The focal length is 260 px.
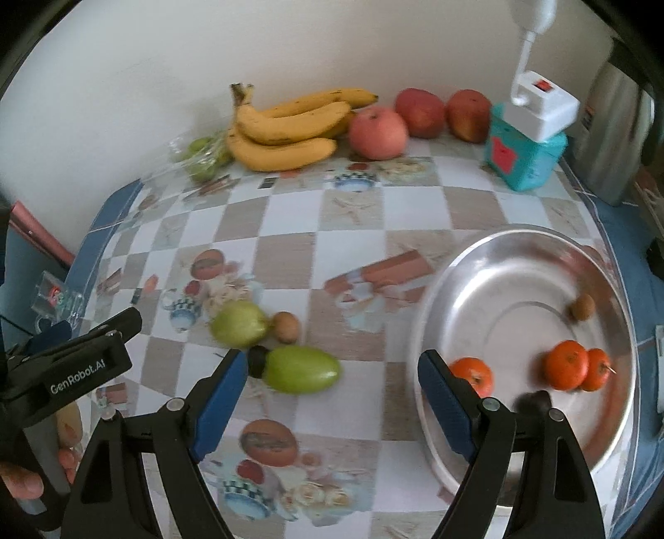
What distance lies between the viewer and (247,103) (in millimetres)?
286

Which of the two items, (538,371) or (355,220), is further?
(355,220)

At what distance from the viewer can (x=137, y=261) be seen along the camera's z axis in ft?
1.024

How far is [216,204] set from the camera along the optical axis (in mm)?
315

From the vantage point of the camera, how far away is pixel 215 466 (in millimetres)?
167

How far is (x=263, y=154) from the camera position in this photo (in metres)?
0.298

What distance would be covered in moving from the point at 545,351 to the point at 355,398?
0.168 metres

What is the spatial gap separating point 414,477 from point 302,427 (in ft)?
0.312

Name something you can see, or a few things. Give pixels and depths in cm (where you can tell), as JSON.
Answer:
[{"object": "steel dish", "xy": [465, 290], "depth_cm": 18.7}, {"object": "small brown fruit", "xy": [582, 307]}, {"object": "teal box", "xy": [523, 159], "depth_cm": 18.8}]

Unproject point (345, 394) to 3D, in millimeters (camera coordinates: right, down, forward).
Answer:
(11, 83, 181)

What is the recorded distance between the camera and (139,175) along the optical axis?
18.66 inches

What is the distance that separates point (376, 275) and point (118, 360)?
0.651ft

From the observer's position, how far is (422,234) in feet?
0.741

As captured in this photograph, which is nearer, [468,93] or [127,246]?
[468,93]

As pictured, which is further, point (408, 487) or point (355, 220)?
point (355, 220)

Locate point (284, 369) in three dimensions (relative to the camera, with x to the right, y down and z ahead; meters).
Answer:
(-0.032, 0.058, 0.167)

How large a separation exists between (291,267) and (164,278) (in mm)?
183

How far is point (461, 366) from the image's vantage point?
14.7cm
